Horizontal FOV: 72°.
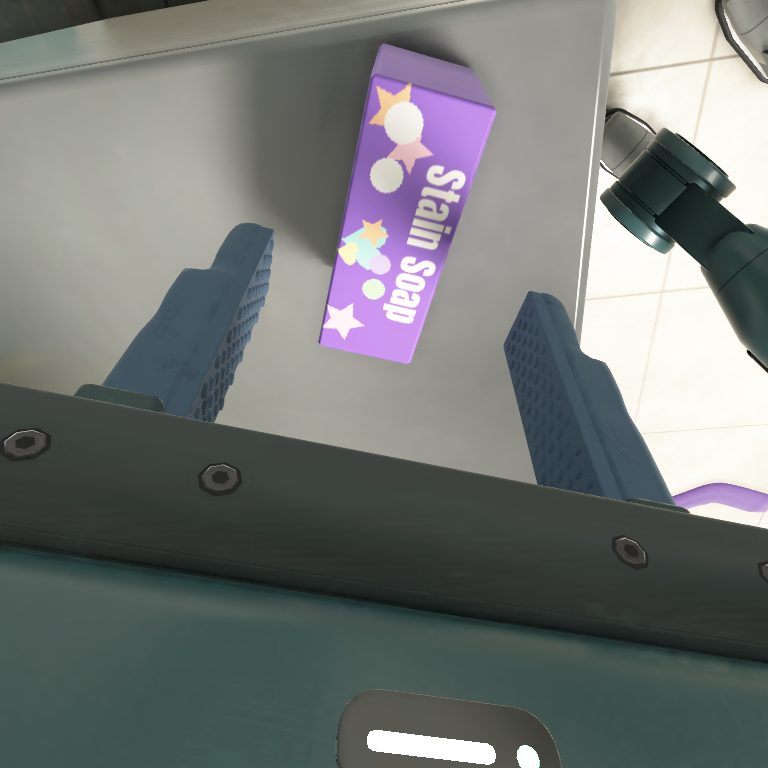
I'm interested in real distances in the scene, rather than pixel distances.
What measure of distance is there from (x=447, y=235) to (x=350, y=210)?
3.1 cm

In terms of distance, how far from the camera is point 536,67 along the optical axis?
0.187 metres

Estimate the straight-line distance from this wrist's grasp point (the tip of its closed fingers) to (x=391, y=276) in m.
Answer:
0.026

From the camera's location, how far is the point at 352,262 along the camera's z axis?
0.564 feet

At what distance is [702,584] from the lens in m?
0.065

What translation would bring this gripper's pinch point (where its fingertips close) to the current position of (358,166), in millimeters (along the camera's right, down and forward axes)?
(-11, -36, 2)

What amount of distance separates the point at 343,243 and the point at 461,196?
0.039m

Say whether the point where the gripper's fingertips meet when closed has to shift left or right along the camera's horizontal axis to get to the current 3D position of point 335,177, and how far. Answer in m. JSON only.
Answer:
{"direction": "left", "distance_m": 0.023}

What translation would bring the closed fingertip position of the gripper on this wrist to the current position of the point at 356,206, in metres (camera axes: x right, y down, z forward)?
(-0.012, -0.027, 0.010)

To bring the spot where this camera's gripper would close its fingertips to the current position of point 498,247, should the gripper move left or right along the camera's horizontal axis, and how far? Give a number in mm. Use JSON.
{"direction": "right", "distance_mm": 46}

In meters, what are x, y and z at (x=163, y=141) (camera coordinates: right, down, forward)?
(-0.086, -0.095, 0.207)

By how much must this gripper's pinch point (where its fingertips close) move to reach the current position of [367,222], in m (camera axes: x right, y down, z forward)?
(-0.009, -0.023, 0.013)

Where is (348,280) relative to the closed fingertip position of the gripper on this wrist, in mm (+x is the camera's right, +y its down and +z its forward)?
(-15, -8, 26)

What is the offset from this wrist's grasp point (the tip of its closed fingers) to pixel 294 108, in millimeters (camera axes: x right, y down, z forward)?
(-37, -77, 48)

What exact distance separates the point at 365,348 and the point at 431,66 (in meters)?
0.094

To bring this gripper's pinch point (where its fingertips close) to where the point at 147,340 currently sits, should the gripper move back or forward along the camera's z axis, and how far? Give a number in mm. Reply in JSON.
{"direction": "back", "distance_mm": 57}

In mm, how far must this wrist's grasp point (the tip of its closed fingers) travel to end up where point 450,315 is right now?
107

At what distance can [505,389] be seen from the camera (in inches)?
11.06

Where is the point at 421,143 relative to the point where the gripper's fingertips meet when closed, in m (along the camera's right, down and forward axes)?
(0.007, -0.041, -0.002)

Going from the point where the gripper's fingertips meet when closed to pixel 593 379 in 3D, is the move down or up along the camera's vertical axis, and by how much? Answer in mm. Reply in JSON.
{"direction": "down", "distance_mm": 25}
